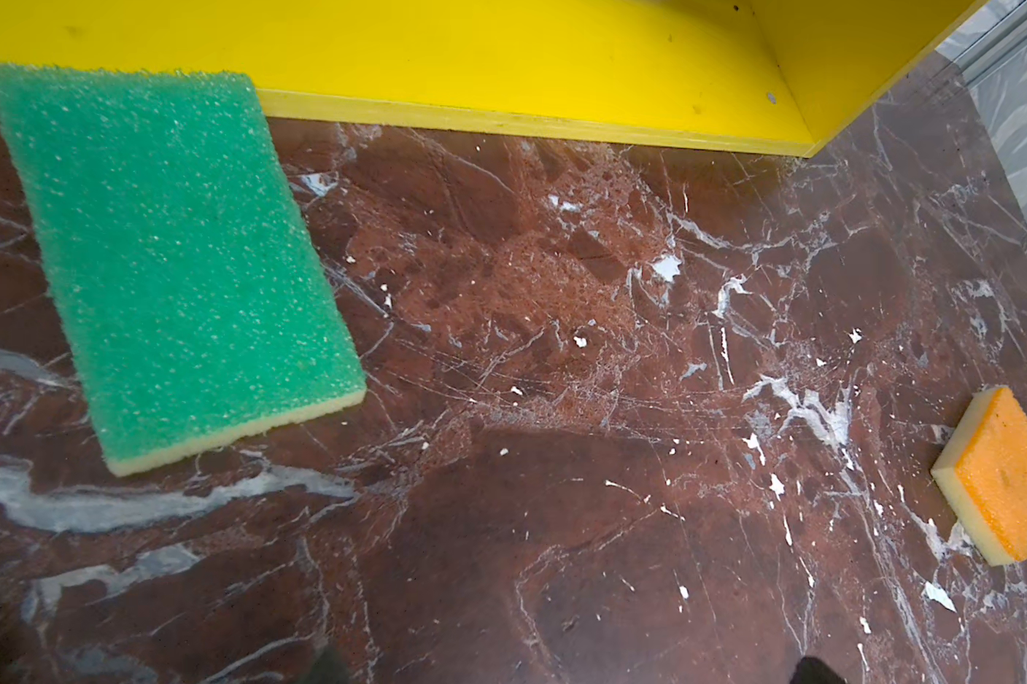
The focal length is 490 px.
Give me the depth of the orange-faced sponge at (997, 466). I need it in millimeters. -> 328 millimeters
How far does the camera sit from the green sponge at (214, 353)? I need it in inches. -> 6 inches
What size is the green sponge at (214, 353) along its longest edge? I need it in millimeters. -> 116 millimeters
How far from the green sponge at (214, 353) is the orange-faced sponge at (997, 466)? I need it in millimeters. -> 437 millimeters
